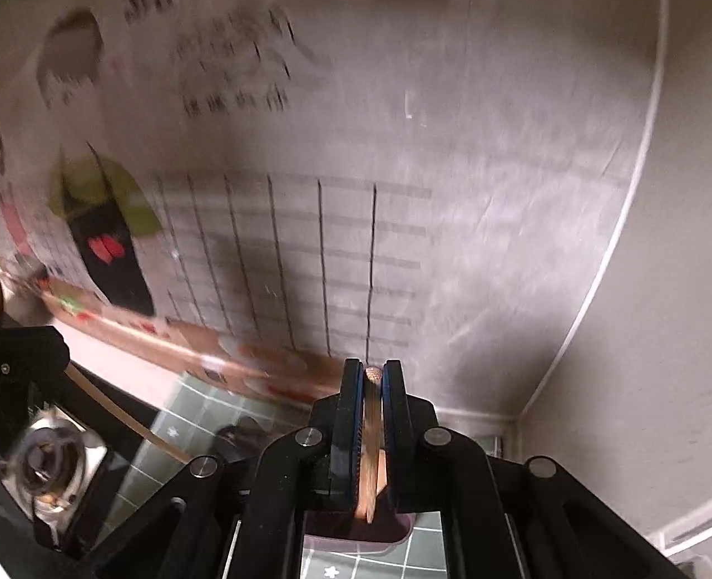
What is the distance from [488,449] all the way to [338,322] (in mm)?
231

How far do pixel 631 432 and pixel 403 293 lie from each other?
0.205 meters

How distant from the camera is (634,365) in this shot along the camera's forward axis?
0.156 metres

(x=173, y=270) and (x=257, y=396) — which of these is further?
(x=257, y=396)

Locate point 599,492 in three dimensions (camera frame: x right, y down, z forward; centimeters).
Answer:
(15.7, 13.5, 15.2)

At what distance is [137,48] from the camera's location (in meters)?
0.190

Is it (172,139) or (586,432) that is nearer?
(586,432)

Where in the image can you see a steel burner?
(50, 462)

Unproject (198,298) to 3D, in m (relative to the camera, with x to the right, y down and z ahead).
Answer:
(-0.178, 0.011, 0.358)

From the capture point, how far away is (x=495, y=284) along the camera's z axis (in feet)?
0.831

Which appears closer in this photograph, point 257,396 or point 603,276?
point 603,276

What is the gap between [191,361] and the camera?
433 millimetres

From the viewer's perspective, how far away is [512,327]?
275mm

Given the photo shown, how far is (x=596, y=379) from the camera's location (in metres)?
0.204

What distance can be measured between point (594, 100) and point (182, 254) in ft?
1.238

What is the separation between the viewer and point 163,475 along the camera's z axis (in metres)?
0.337

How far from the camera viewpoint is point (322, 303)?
0.312 metres

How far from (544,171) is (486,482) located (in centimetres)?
19.8
